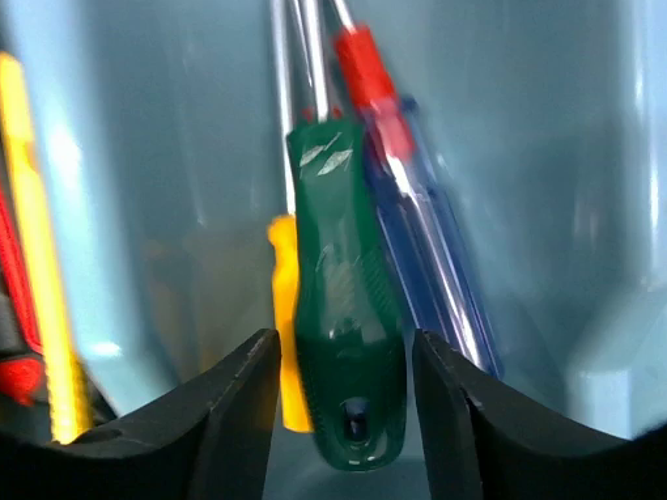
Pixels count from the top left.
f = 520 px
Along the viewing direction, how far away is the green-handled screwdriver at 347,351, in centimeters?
Looking through the camera, the green-handled screwdriver at 347,351 is about 13.2 cm away.
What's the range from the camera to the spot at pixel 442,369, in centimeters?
Seen from the camera, the spot at pixel 442,369 lies at a depth of 10.8 cm.
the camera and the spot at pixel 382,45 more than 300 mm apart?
Nope
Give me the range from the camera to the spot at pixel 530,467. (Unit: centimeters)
Relative to the camera, the spot at pixel 530,467 sits at a depth of 5.3 cm.
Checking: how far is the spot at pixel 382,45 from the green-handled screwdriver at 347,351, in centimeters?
distance from the spot at pixel 382,45 to the green-handled screwdriver at 347,351 is roughly 9.8 cm
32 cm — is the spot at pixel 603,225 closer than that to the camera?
Yep
